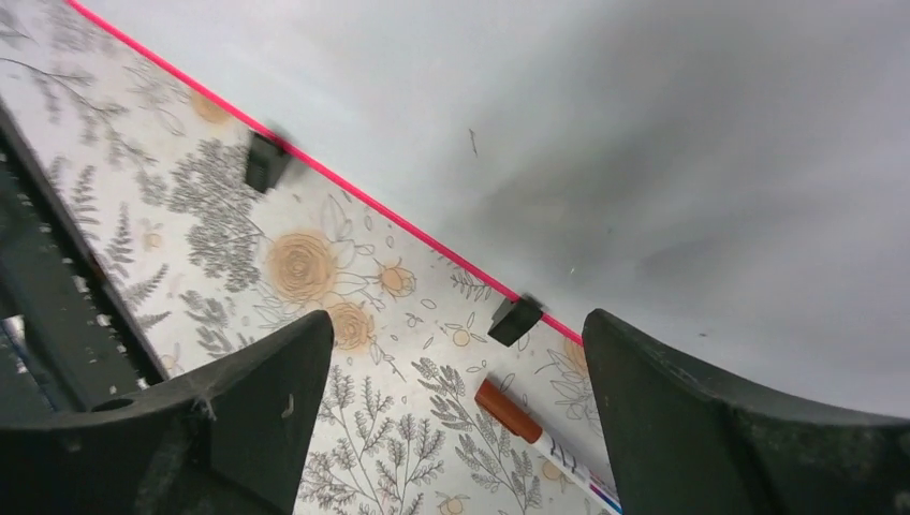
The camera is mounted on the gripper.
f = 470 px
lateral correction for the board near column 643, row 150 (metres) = right: 0.055
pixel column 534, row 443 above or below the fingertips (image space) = below
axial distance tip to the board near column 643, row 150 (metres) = 0.032
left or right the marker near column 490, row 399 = right
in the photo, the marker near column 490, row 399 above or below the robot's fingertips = below
